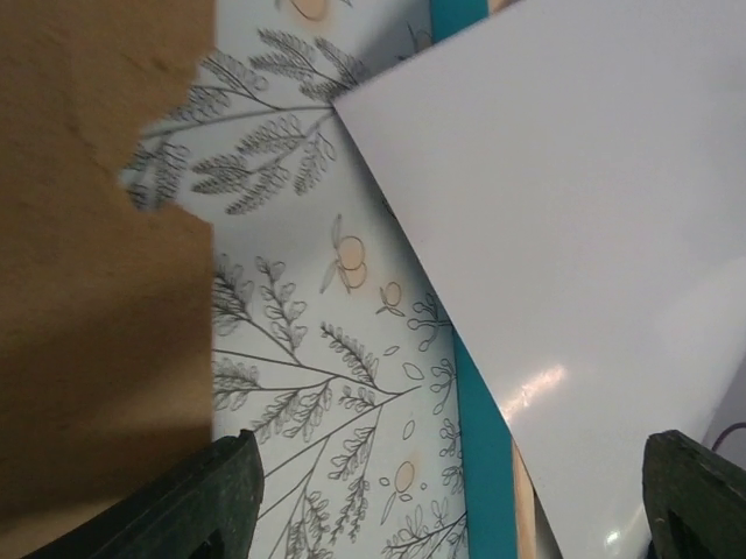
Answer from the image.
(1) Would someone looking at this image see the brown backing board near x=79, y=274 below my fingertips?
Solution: no
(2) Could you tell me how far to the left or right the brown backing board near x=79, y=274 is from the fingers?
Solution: left by 2.2 inches
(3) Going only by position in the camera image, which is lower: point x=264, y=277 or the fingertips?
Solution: the fingertips
